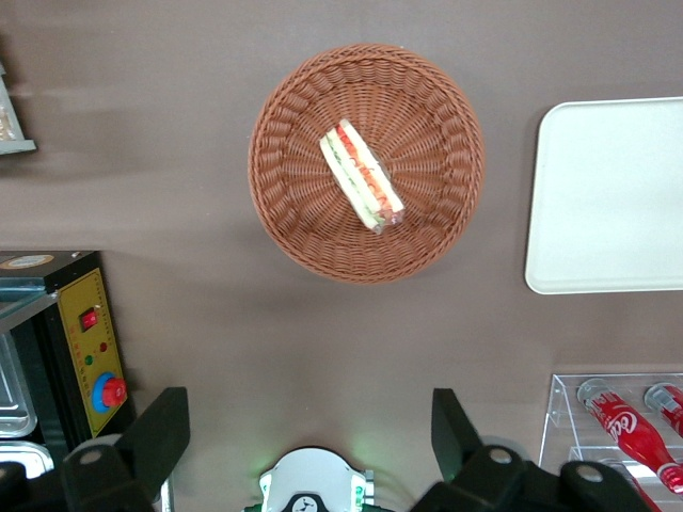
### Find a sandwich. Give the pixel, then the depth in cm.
<363, 176>, 47 centimeters

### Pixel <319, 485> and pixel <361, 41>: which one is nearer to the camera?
pixel <361, 41>

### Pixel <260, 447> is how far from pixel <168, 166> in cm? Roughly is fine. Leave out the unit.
49

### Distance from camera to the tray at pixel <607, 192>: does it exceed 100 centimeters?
No

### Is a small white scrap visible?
No

